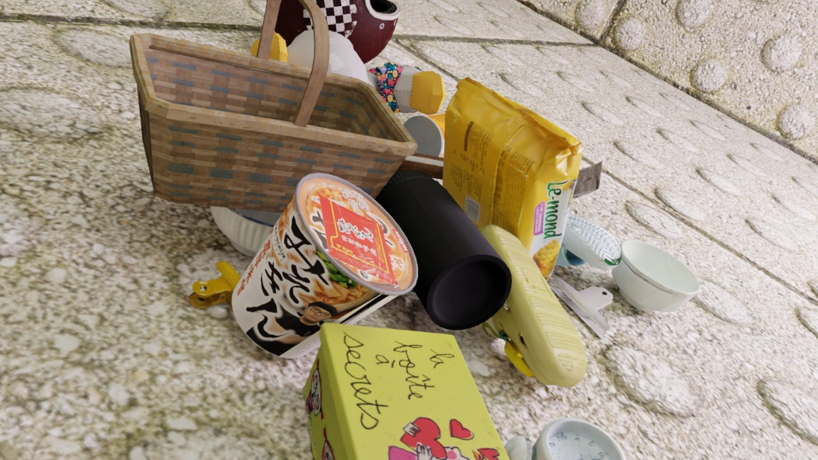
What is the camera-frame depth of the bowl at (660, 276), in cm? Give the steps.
Edges: (612, 276), (694, 276)
Real size across the line of sight ≈ 11.0 cm
Size in pixels = 694 - 612 = 82 px
Focal length ≈ 690 px
Distance = focal length · real size / size in pixels = 690 · 11.0 / 82 = 92.6 cm
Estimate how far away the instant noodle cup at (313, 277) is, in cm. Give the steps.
Edges: (373, 198), (276, 355)
Real size across the line of sight ≈ 15.5 cm
Size in pixels = √((373 - 276)² + (355 - 198)²) = 185 px
Distance = focal length · real size / size in pixels = 690 · 15.5 / 185 = 57.8 cm
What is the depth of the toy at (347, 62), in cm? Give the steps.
Edges: (273, 34), (442, 104)
Real size across the line of sight ≈ 25.8 cm
Size in pixels = √((442 - 273)² + (104 - 34)²) = 183 px
Distance = focal length · real size / size in pixels = 690 · 25.8 / 183 = 97.3 cm
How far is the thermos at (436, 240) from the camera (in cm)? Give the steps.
Edges: (386, 184), (490, 318)
Real size across the line of sight ≈ 17.4 cm
Size in pixels = √((490 - 386)² + (318 - 184)²) = 170 px
Distance = focal length · real size / size in pixels = 690 · 17.4 / 170 = 70.6 cm
